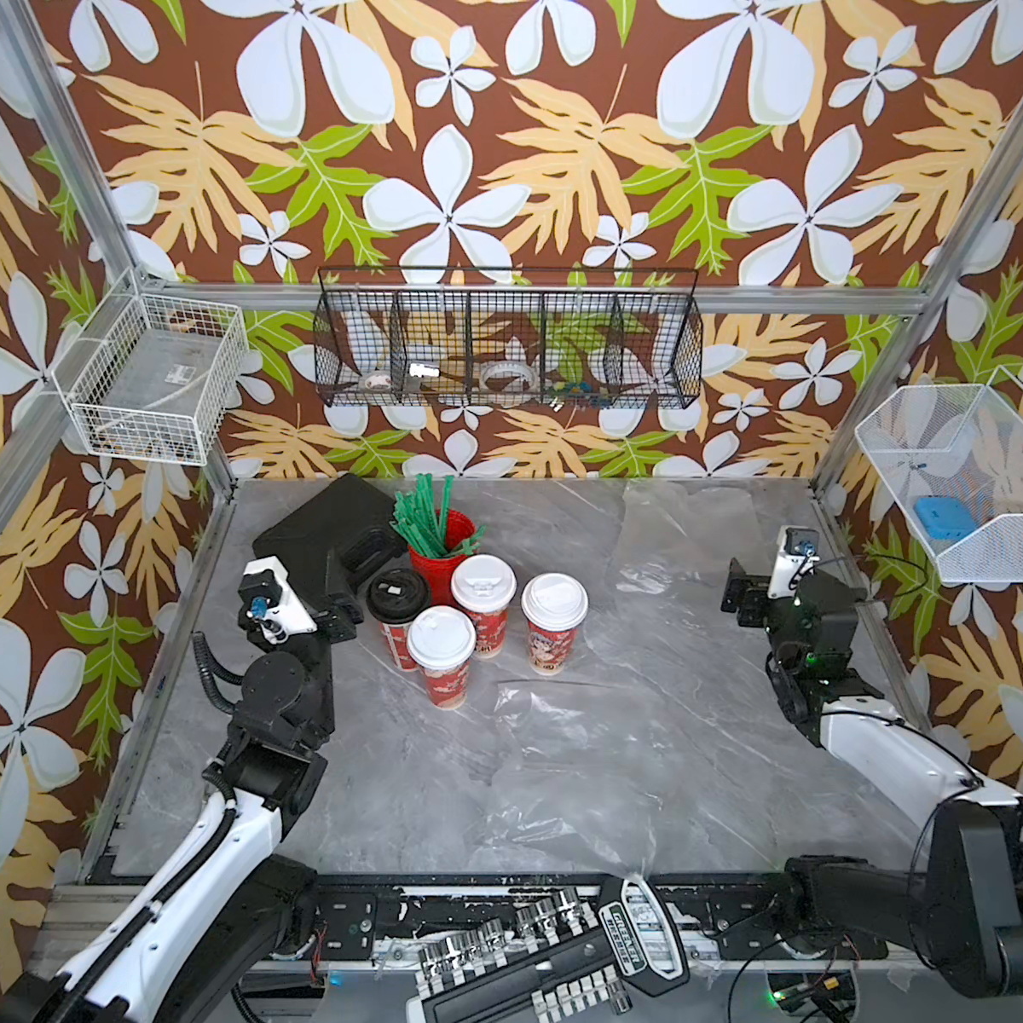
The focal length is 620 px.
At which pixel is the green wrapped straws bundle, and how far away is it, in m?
(424, 525), 0.970 m
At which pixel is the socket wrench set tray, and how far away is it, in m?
(559, 959), 0.727 m
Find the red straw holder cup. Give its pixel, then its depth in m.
(458, 525), 0.988 m
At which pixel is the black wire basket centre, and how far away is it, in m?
(556, 335), 0.977 m
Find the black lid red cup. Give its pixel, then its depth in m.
(395, 595), 0.849 m
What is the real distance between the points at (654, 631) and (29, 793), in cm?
87.5
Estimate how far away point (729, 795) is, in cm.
86.3
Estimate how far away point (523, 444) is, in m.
1.201
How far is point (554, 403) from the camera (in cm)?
95.9
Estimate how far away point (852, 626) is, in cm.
64.6
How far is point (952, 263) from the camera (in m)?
0.897
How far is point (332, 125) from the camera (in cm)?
78.4
